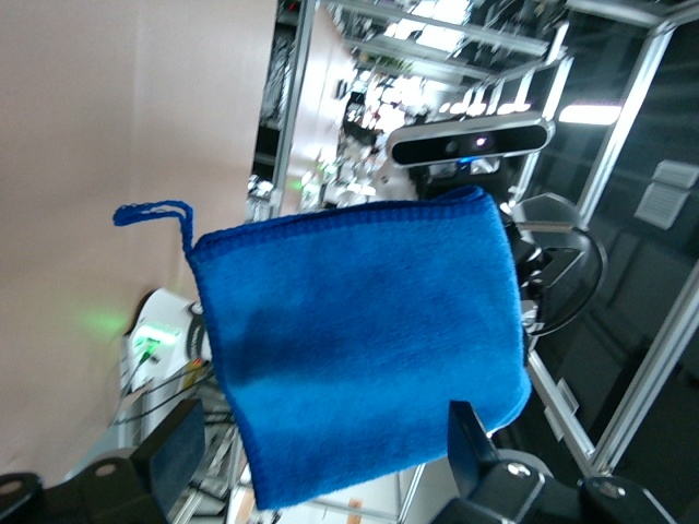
Is the blue towel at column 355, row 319 to your left, gripper-wise? Answer yes or no.
No
In the wrist camera's image, what's the vertical gap between the blue towel and the gripper's pointing direction?
4 centimeters up
